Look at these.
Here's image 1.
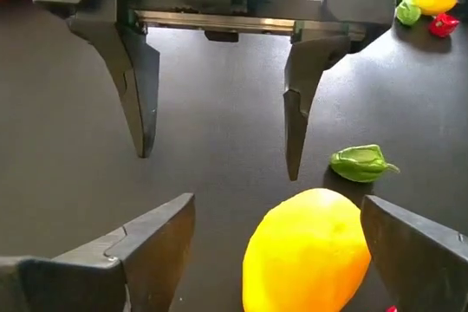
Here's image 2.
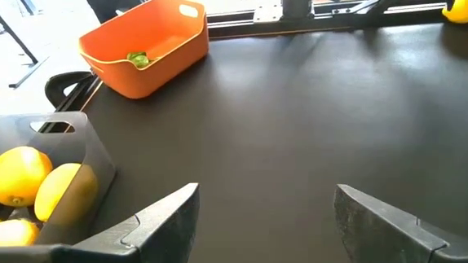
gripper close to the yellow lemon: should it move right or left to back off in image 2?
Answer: right
